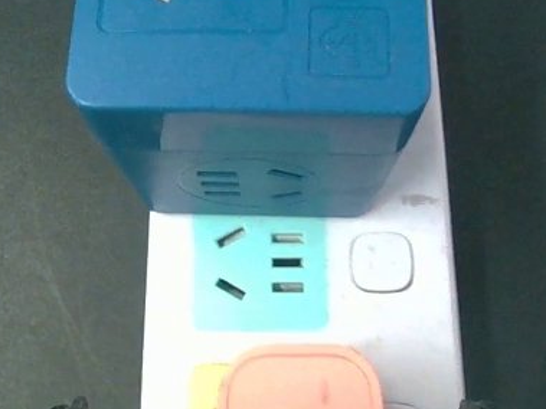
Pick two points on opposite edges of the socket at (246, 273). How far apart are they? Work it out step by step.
Actual size ~ 3.3 cm
Edges: (195, 273), (326, 273)
Size in pixels = 326 - 195 = 131 px
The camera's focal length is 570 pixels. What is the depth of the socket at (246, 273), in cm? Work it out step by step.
Depth = focal length * actual size / size in pixels = 570 * 3.3 / 131 = 14.4 cm
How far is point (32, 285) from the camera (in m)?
0.172
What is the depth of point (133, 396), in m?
0.163
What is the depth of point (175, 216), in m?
0.146
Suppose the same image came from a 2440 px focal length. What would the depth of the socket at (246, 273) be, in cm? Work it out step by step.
Depth = focal length * actual size / size in pixels = 2440 * 3.3 / 131 = 61.5 cm
